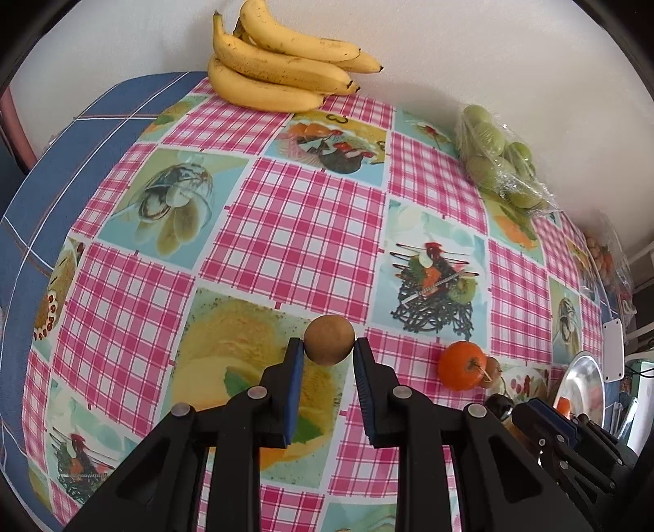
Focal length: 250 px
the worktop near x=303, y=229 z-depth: 0.191 metres
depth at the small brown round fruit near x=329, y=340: 0.119 metres
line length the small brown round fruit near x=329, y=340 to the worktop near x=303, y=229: 0.101 metres
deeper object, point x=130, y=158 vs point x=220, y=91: Point x=220, y=91
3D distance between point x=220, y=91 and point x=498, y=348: 0.416 metres
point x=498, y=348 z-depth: 0.187 metres
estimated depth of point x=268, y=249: 0.180 metres
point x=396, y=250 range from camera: 0.200 metres
